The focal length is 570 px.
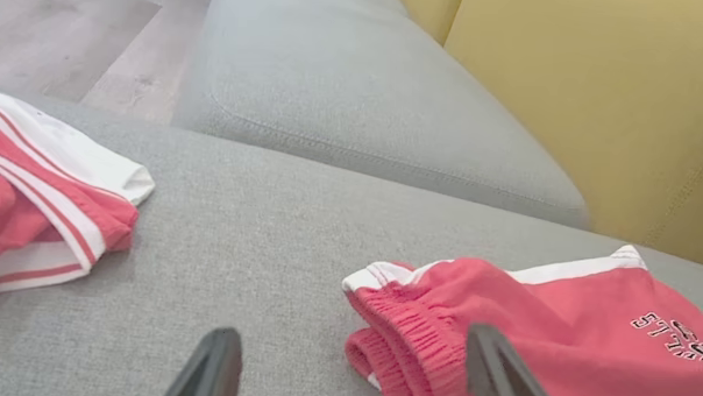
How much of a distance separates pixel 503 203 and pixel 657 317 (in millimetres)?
366

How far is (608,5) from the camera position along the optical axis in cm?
93.7

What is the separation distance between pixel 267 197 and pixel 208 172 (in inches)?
1.78

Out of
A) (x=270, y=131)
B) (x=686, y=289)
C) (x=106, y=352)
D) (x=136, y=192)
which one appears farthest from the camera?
(x=270, y=131)

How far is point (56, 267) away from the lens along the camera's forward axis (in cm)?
25.8

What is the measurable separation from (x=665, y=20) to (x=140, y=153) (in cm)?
74.1

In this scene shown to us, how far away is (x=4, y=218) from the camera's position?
0.741 feet

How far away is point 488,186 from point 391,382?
0.500 metres

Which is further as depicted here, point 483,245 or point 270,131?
point 270,131

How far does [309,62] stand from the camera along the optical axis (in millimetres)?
789

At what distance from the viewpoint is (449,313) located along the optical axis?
0.234 m

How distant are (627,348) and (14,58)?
1.456 meters

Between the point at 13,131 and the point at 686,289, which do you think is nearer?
the point at 13,131

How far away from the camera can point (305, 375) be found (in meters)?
0.255

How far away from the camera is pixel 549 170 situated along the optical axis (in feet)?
2.623

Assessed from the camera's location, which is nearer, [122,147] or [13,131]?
[13,131]

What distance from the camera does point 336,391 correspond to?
254 millimetres

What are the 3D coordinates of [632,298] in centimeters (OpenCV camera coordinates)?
(18.4, 6.6, 37.1)

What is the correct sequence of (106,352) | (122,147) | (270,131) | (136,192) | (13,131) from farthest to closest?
1. (270,131)
2. (122,147)
3. (136,192)
4. (13,131)
5. (106,352)

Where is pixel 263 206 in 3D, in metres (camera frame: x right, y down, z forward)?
(-0.060, 0.006, 0.378)

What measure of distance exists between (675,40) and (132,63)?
1288 mm

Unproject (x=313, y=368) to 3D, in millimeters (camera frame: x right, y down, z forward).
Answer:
(-19, 80, 261)

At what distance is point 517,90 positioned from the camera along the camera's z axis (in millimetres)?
1118
